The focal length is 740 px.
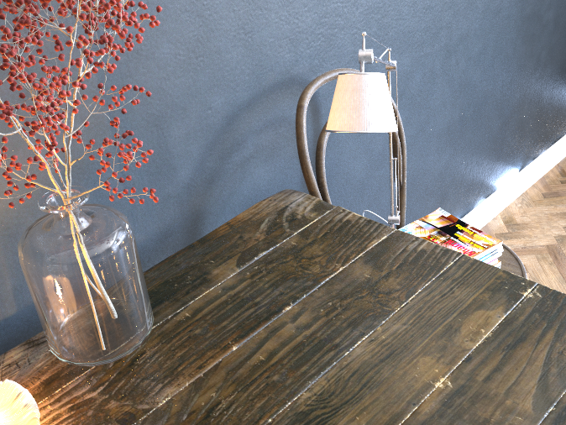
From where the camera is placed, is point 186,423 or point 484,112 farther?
point 484,112

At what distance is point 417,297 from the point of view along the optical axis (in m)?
1.34

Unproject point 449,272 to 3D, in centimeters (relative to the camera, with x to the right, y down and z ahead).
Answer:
(32, 11, 139)

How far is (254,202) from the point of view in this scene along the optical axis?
1.87m

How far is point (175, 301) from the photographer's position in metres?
1.40

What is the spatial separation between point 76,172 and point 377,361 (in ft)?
2.27

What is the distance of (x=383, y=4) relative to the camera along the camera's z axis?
2.01m

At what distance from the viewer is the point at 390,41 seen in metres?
2.08

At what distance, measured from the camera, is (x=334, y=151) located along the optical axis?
2.05m

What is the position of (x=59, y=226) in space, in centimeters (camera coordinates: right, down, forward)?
(-35, 2, 119)

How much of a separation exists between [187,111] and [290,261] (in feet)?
1.36

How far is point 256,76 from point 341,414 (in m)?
0.89

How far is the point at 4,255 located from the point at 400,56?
1.24m

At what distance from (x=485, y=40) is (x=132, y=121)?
1416 mm

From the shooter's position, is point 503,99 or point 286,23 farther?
point 503,99

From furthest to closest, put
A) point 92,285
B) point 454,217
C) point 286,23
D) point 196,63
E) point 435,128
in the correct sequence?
point 435,128 > point 454,217 > point 286,23 > point 196,63 > point 92,285

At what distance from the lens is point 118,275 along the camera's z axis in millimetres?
1195

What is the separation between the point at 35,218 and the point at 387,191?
1.18 meters

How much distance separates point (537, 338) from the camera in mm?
1215

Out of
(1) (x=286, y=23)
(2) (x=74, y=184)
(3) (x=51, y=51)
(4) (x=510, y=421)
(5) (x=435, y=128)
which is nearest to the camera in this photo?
(4) (x=510, y=421)

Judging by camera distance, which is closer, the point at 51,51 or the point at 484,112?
the point at 51,51

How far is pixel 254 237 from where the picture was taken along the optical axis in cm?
156

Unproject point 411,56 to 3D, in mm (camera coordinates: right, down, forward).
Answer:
(378, -460, 2178)
